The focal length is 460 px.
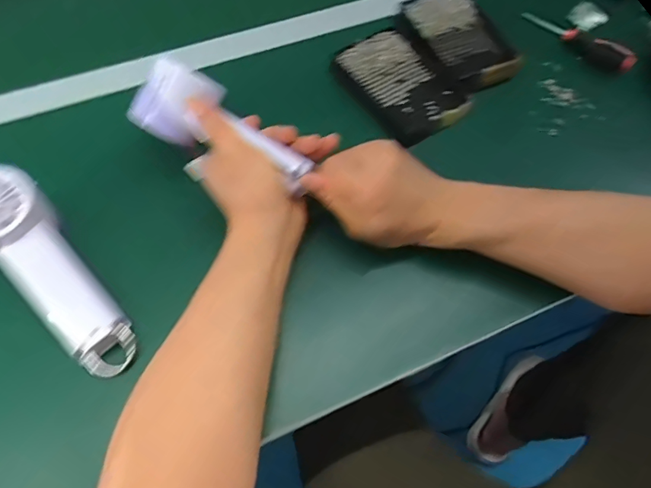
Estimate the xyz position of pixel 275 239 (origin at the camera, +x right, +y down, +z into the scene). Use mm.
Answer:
(-40, -4, 376)

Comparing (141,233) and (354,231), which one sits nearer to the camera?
(354,231)

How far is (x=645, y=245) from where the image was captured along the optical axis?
35.9 cm

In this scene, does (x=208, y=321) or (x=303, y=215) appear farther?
(x=303, y=215)

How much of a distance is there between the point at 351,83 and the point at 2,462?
52.7 cm

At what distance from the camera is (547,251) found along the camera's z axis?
37.7 cm

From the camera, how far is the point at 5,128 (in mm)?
450

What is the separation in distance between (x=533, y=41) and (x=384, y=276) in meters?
0.386

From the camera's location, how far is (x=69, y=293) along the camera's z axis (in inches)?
14.84

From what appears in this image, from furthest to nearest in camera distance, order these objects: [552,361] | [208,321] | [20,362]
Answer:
[552,361] > [20,362] > [208,321]

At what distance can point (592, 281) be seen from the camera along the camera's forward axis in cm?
38.2

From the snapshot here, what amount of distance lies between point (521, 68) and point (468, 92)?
0.064 m

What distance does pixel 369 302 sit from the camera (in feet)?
1.511

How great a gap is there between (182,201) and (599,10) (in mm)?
575

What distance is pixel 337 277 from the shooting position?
1.491 feet

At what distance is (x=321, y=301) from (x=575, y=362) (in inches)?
25.99

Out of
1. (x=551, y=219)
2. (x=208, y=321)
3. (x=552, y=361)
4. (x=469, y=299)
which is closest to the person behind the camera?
(x=208, y=321)

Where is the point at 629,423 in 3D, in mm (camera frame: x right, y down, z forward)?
(569, 336, 865)

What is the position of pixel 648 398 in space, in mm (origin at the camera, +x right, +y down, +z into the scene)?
(590, 283, 846)

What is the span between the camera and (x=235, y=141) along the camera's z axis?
381 mm

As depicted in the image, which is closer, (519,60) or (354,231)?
(354,231)

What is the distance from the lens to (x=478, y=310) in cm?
43.9

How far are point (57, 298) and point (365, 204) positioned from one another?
26.0 centimetres
